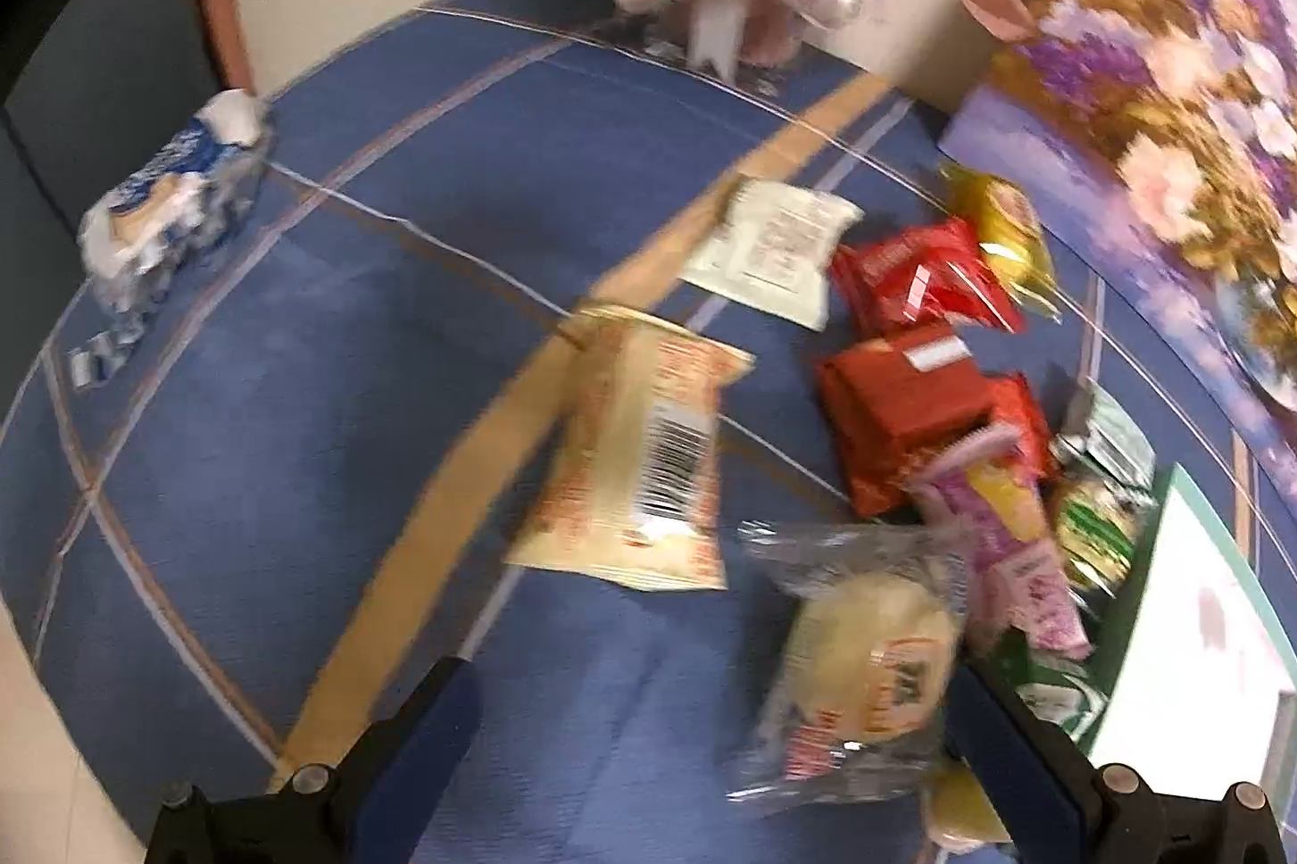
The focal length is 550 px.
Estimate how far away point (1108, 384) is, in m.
0.280
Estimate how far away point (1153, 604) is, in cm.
23.4
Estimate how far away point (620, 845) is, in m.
0.161
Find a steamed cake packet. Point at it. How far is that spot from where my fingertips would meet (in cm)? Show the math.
Where the fingertips would meet: pixel (710, 647), depth ≈ 13.1 cm
Steamed cake packet: pixel (627, 510), depth ≈ 16.4 cm
Ahead = object depth − fingertip depth = 16.4 − 13.1 = 3.3 cm
Right of the fingertips ≈ -2.5 cm
Down from the fingertips ≈ -3.3 cm
Straight-line distance = √(ahead² + right² + down²) = √(3.3² + (-2.5)² + (-3.3)²) = 5.3 cm
